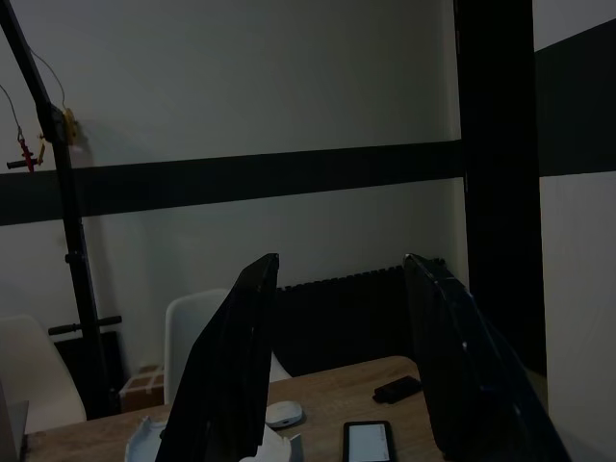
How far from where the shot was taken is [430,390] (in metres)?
0.087

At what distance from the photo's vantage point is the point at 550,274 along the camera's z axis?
0.711 m

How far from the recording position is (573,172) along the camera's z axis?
640 mm

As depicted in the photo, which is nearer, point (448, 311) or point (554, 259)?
point (448, 311)

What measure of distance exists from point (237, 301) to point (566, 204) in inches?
29.57

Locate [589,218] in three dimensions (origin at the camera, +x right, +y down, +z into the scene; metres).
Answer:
(0.472, -0.018, 0.640)

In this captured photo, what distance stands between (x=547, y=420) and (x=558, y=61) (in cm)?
74.6

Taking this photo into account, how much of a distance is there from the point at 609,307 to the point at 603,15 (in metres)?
0.455

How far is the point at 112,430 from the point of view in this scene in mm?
649

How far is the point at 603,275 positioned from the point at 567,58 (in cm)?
36.1

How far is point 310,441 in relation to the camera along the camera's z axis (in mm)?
557

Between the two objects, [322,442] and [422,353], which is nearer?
[422,353]

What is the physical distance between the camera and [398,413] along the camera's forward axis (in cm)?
59.9

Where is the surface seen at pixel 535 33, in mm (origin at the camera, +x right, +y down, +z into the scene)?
(389, -335, 653)

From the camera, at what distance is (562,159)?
0.651m

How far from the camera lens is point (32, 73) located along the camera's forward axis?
1.285 m

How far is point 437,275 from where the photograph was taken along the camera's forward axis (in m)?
0.088

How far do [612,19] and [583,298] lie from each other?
0.441 metres

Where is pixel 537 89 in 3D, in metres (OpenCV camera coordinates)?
(0.401, -0.245, 0.668)

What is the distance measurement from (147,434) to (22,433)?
25.5 centimetres
